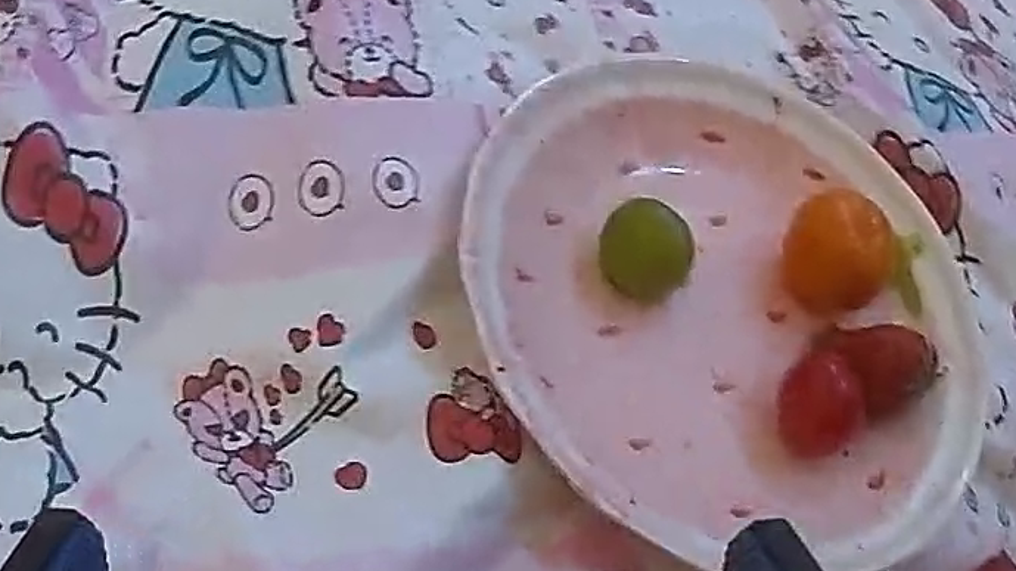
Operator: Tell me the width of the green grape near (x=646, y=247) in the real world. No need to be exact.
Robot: Around 3 centimeters, I'd say.
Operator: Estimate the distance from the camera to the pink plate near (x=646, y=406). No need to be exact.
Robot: I'd estimate 28 centimeters.
